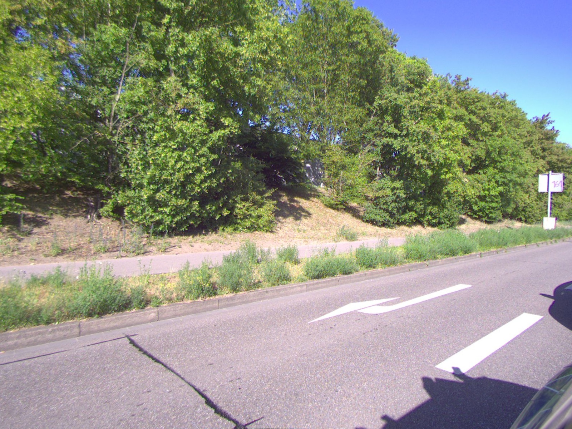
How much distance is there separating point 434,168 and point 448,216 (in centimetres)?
381

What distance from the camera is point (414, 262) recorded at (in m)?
9.99

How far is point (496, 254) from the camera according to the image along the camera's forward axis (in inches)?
549

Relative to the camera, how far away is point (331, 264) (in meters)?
7.75

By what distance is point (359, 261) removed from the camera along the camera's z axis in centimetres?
884

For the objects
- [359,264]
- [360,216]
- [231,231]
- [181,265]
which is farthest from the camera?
[360,216]

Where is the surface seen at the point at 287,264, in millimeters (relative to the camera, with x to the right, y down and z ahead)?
(30, 1132, 8366)

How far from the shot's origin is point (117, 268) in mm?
7183

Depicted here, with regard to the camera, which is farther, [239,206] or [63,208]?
[239,206]

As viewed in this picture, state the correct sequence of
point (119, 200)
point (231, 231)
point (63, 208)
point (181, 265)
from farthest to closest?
point (231, 231)
point (63, 208)
point (119, 200)
point (181, 265)

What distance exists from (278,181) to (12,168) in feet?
39.3

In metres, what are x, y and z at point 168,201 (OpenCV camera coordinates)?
(-3.37, -0.36, 9.99)

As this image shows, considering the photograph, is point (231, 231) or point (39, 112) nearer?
point (39, 112)

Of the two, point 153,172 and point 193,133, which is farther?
point 193,133

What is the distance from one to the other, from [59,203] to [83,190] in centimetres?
130

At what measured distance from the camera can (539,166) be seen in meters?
34.3

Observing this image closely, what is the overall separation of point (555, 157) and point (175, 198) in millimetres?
41785

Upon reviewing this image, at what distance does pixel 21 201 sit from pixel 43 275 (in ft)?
18.0

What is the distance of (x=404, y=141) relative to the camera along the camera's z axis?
648 inches

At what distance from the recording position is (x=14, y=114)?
9040 millimetres

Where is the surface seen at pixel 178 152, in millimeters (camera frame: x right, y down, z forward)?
(-3002, -1677, 9772)

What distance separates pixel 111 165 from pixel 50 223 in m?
2.31

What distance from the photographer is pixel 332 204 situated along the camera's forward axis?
18.7 metres
